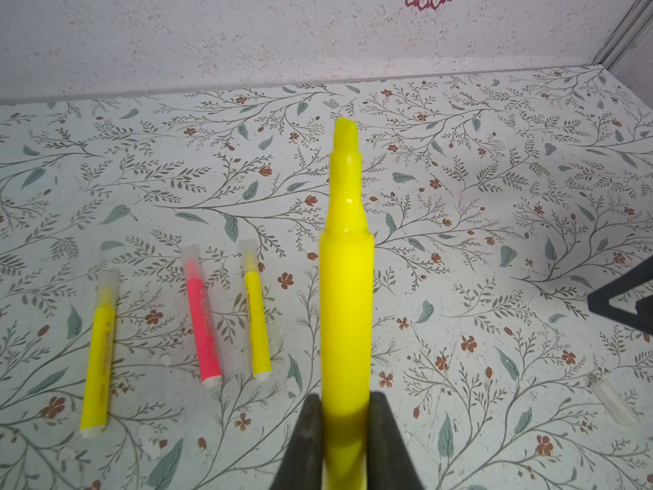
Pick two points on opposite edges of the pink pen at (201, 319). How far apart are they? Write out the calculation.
Physical size ≈ 13.8 cm
Edge pixels: (188, 246), (213, 387)
Size in the image = sqrt((213 - 188)^2 + (387 - 246)^2) = 143 px
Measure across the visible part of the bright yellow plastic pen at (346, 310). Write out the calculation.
Physical size ≈ 1.3 cm
Edge pixels: (321, 310), (371, 310)
Size in the image = 371 - 321 = 50 px
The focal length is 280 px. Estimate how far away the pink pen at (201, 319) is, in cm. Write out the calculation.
Distance from the camera = focal length * physical size / size in the image = 280 * 13.8 / 143 = 27.0 cm
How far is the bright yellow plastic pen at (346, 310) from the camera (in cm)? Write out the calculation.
Distance from the camera = focal length * physical size / size in the image = 280 * 1.3 / 50 = 7.3 cm
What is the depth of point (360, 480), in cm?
6.0
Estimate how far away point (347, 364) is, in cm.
7.6
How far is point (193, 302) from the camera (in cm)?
26.7
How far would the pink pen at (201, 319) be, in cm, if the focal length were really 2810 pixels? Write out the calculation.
Distance from the camera = focal length * physical size / size in the image = 2810 * 13.8 / 143 = 271.2 cm
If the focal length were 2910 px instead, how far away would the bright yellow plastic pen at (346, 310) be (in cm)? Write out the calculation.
Distance from the camera = focal length * physical size / size in the image = 2910 * 1.3 / 50 = 75.7 cm
